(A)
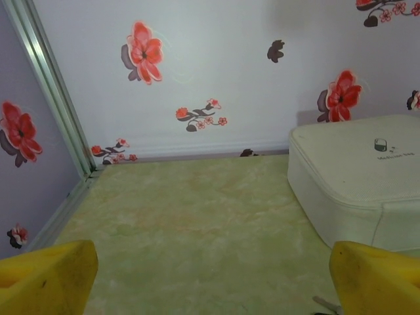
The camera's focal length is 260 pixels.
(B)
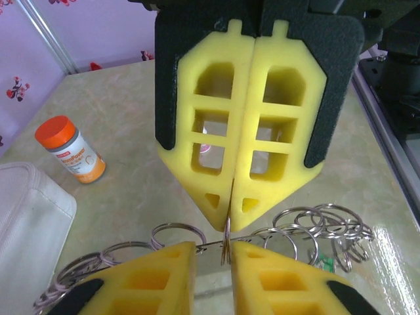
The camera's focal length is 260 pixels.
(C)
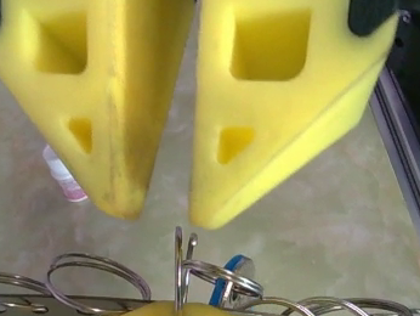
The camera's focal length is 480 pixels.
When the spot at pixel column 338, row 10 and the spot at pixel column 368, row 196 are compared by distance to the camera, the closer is the spot at pixel column 338, row 10.
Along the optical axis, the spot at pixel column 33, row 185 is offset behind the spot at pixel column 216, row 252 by 0.077 m.
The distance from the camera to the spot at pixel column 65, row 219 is 0.387 m.
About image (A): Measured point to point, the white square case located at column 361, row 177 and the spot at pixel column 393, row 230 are 0.074 m apart.
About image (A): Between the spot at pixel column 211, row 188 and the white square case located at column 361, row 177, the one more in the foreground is the white square case located at column 361, row 177.
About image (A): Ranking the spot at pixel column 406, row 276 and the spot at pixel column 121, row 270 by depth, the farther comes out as the spot at pixel column 121, row 270.
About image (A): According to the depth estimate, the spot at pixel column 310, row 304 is 0.301 m from the camera.
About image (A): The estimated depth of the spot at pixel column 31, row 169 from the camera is 0.502 m.
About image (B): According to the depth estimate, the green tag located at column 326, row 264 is 0.267 m from the camera.
